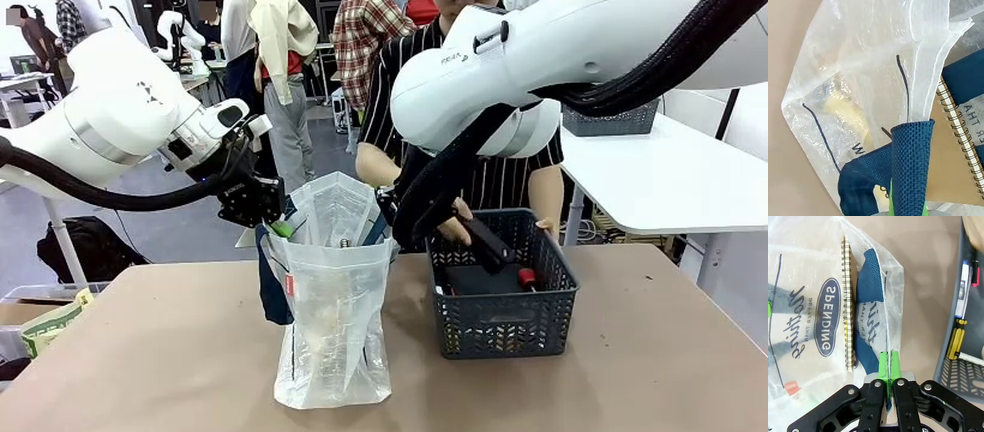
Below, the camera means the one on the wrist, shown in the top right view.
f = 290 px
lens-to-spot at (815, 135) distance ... 0.317 meters
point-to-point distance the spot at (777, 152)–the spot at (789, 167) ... 0.022 meters
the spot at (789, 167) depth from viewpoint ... 0.327 meters
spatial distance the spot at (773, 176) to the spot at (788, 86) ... 0.103 meters
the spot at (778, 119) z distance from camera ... 0.325 meters
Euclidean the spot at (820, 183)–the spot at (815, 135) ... 0.063 meters
